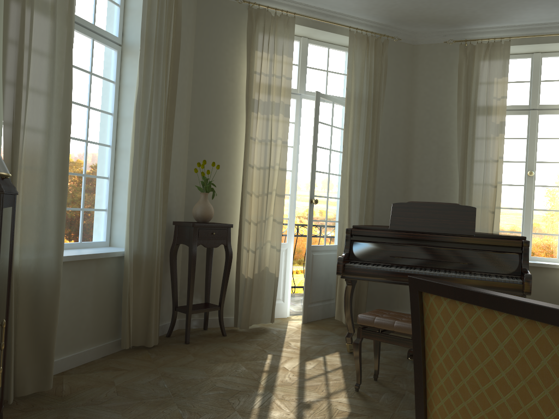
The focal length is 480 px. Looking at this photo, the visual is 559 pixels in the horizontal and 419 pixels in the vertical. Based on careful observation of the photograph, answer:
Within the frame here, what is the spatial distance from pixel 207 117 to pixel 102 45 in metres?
1.25

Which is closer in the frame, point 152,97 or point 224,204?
point 152,97

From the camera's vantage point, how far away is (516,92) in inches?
236

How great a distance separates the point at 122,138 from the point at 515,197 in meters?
4.65

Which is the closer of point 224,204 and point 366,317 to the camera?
point 366,317

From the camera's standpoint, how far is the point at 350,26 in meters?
5.55

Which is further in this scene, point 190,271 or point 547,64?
point 547,64

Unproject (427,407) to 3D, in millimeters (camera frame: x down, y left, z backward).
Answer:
(634, -473, -1551)

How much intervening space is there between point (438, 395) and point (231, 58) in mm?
4400

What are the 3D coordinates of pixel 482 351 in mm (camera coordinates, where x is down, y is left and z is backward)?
(389, -555, -1325)

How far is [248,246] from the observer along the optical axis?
5072 mm

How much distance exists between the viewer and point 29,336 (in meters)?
3.07

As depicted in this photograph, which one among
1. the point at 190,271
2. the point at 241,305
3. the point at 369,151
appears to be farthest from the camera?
the point at 369,151

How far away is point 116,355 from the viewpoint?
4.00 metres

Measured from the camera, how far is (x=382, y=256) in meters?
4.29

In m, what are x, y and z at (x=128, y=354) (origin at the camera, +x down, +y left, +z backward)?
(1.22, 1.27, -4.06)

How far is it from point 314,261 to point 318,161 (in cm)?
118

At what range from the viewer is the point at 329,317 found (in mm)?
5982

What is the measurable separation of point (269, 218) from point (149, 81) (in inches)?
77.9

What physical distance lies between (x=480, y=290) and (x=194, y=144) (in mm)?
4085

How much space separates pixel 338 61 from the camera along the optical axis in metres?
6.07

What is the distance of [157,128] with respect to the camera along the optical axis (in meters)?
4.19

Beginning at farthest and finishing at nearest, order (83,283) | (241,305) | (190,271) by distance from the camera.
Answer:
(241,305), (190,271), (83,283)
